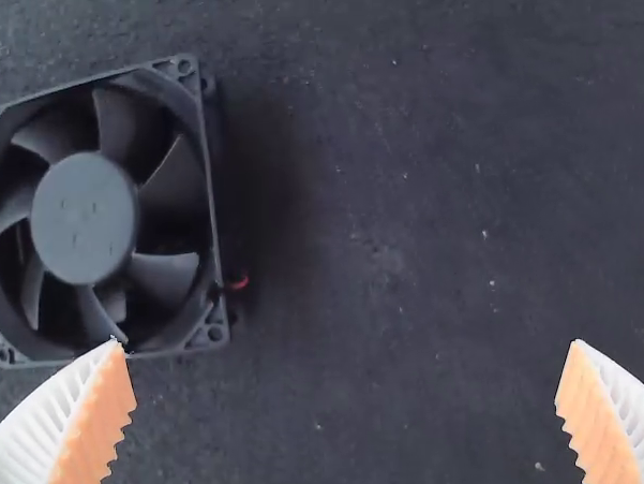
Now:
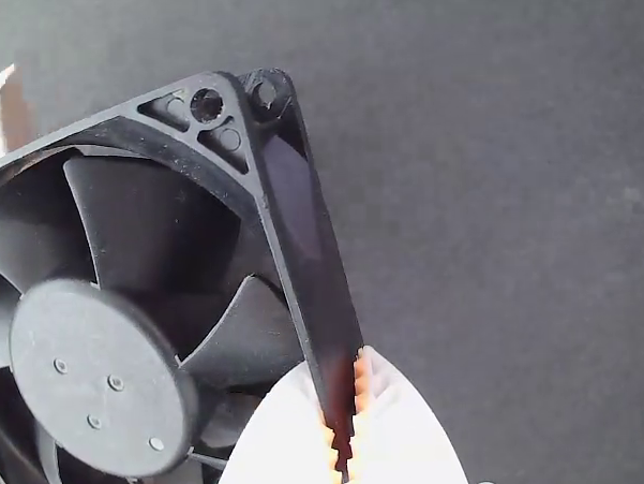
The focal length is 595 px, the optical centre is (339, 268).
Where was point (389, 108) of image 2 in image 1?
[52, 84]
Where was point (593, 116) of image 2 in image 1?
[358, 115]
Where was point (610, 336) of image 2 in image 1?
[339, 459]
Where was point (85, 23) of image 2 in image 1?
out of view
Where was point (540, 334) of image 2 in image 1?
[227, 441]
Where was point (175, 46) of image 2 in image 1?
out of view
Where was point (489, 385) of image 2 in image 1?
out of view
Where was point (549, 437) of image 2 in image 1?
out of view
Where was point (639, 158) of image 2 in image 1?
[429, 192]
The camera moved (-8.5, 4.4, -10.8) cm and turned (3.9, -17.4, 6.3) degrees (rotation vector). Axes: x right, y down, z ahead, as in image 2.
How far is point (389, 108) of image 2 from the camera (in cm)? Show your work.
Match in image 1: (52, 84)
Lens distortion: too large to triangulate
Depth by eye ≈ 33.6 cm
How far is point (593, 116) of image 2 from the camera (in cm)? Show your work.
Match in image 1: (358, 115)
Lens distortion: too large to triangulate
Depth by eye ≈ 30.4 cm
